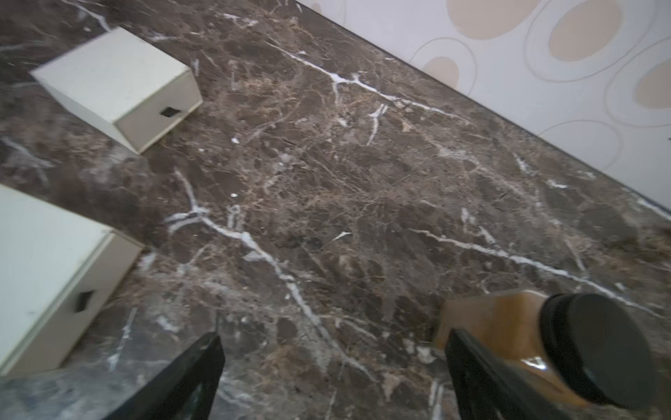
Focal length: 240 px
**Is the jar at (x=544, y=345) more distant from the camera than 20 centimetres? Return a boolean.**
False

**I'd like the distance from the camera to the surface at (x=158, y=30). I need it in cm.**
27.4 centimetres

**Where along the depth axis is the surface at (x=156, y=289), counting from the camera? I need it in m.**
0.170 metres

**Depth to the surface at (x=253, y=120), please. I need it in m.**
0.247 metres

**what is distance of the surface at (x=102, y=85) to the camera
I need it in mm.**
186 millimetres

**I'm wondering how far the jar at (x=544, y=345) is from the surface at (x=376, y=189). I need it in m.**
0.162 metres

